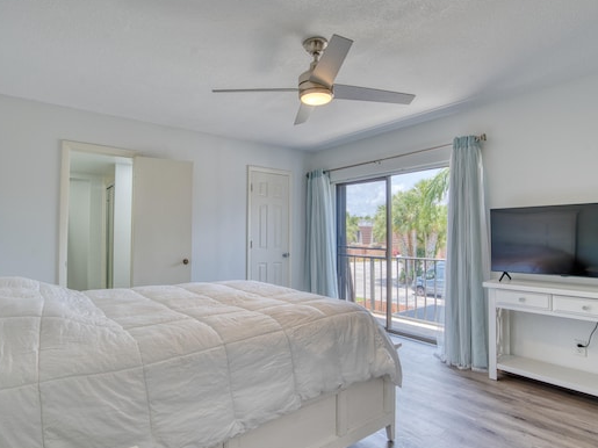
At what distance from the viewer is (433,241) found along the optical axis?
4.63m

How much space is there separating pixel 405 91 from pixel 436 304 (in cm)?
275

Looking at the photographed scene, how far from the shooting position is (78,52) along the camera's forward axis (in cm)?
225

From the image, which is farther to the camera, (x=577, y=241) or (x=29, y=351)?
(x=577, y=241)

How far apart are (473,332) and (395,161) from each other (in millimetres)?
2003

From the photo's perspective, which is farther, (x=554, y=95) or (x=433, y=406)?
(x=554, y=95)

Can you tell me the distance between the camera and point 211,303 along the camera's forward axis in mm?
1971

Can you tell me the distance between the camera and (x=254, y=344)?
1.47m

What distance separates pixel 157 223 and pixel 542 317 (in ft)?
12.3

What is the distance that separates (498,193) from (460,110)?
91 cm

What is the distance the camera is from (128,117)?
3.53 metres

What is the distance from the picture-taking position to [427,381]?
9.56 feet

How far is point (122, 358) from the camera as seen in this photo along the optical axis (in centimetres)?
115

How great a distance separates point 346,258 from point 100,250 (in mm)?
3711

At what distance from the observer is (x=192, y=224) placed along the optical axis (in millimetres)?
3960

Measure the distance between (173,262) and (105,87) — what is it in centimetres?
180

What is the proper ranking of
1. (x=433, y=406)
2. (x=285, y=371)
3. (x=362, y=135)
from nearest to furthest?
(x=285, y=371), (x=433, y=406), (x=362, y=135)

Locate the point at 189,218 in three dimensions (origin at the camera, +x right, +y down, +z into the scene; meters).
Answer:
(-1.24, -0.06, 3.78)

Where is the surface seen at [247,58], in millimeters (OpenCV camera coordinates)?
(-363, -1157, 2384)

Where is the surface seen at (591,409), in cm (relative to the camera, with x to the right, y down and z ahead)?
(205, 131, 248)

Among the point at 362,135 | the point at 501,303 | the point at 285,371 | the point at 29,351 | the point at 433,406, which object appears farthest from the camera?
the point at 362,135

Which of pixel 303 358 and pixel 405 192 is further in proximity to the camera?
pixel 405 192

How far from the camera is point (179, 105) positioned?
3.21 m
